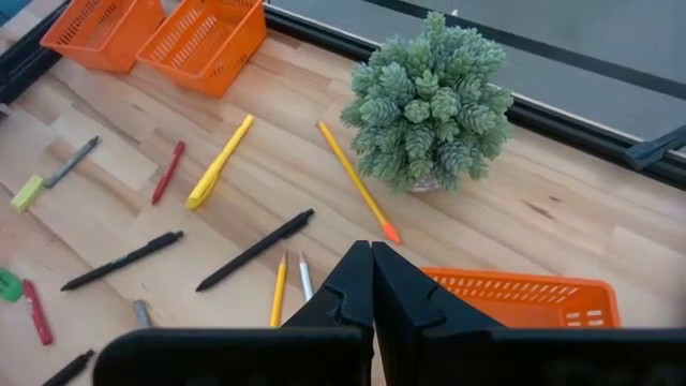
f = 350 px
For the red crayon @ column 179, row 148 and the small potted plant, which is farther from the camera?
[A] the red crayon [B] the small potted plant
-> A
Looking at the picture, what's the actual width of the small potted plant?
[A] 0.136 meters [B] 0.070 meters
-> A
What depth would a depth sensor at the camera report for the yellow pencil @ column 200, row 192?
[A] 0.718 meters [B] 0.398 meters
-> B
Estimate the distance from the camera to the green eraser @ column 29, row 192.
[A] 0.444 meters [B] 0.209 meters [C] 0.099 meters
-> A
